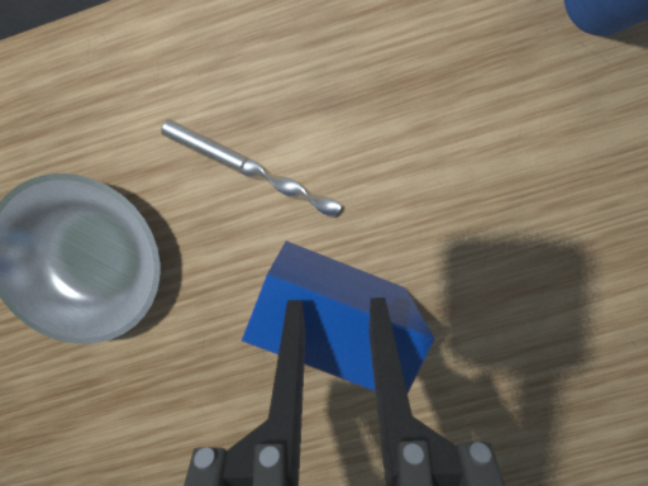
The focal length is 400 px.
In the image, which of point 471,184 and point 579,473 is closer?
point 471,184

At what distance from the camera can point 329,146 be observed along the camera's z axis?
199 mm

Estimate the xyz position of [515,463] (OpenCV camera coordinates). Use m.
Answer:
(0.111, 0.128, 0.233)

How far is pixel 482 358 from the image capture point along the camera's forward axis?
220 millimetres

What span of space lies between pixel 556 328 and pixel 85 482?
28.5 cm

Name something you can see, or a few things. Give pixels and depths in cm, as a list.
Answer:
- bowl [75,258]: 20.9 cm
- box [336,315]: 14.9 cm

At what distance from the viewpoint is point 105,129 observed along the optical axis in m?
0.199

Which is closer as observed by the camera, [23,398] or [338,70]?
[338,70]

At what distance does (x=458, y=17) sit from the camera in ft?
0.613

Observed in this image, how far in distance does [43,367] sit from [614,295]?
313 millimetres

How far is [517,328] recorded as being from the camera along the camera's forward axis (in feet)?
0.711

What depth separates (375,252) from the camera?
0.210 m

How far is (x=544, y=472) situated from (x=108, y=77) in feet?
1.041

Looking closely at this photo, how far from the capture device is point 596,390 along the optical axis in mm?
223

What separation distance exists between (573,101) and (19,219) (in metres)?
0.273

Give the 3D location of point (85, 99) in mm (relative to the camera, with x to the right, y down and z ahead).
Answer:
(-116, -70, 197)

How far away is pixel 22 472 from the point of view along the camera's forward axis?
0.787 feet
